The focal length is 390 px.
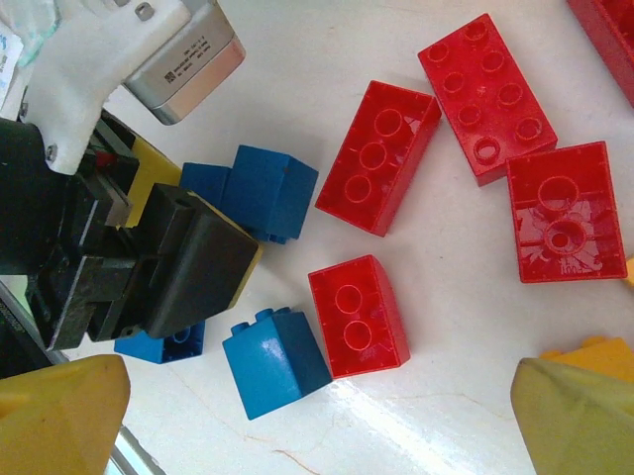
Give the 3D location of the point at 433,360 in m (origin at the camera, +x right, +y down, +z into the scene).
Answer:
(0.053, 0.055, 0.173)

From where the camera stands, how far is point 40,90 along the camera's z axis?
0.437 ft

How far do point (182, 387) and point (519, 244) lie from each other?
8.01 inches

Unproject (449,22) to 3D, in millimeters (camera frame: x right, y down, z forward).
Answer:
(65, -105, 188)

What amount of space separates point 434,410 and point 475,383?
0.072 feet

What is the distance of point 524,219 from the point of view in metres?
0.14

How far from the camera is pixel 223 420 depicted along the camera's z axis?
0.726 ft

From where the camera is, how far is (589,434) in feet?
0.23

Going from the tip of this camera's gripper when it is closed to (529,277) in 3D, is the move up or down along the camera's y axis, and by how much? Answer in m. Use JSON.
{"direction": "up", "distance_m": 0.019}

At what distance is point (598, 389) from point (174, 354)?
0.20 m

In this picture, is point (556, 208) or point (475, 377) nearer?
point (556, 208)

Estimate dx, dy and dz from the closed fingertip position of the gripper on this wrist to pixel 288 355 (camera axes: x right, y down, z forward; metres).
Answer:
(-0.013, 0.019, 0.080)

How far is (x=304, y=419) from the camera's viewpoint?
199 millimetres

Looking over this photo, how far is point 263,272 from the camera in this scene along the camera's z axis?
0.22 metres

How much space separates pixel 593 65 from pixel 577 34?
0.02 m

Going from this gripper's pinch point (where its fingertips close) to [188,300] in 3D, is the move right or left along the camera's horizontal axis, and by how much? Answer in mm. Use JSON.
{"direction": "left", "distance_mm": 53}

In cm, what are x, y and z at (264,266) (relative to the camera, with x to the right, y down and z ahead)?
(-2.8, 1.6, 21.9)

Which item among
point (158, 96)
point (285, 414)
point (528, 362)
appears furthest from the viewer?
point (285, 414)

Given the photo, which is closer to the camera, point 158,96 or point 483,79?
point 158,96

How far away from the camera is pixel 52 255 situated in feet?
0.45

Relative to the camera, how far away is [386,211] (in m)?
0.17

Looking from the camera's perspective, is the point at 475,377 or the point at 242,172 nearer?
the point at 475,377

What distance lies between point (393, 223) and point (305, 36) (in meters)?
0.12

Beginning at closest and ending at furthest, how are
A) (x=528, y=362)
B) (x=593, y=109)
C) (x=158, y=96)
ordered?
(x=528, y=362)
(x=158, y=96)
(x=593, y=109)

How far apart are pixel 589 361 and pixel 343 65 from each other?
0.580ft

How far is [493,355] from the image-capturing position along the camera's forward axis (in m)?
0.16

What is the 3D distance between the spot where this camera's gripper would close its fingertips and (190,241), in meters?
0.08
